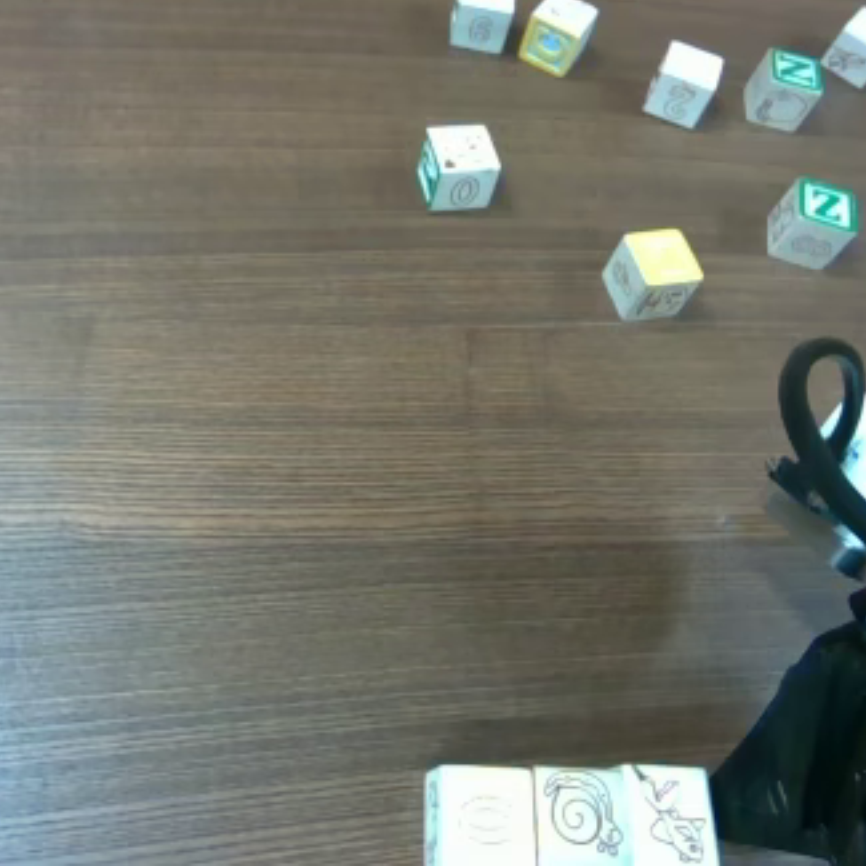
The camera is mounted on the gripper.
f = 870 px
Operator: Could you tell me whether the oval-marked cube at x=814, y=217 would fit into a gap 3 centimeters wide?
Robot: Nope
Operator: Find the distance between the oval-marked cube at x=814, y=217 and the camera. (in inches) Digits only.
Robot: 16.7
